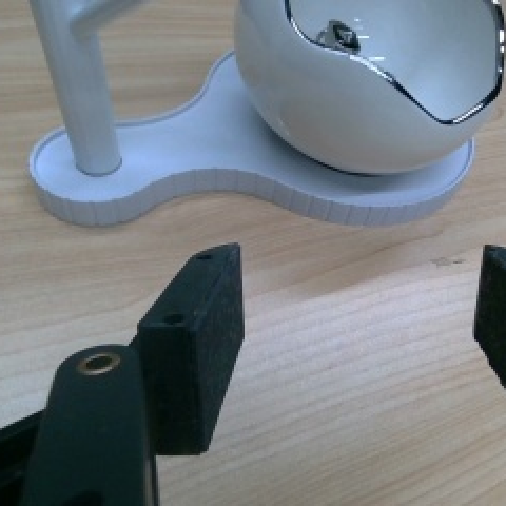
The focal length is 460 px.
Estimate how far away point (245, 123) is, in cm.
25.3
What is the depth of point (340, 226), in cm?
23.9
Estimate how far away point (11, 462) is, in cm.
6.2
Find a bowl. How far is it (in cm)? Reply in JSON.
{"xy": [376, 95], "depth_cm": 17.6}
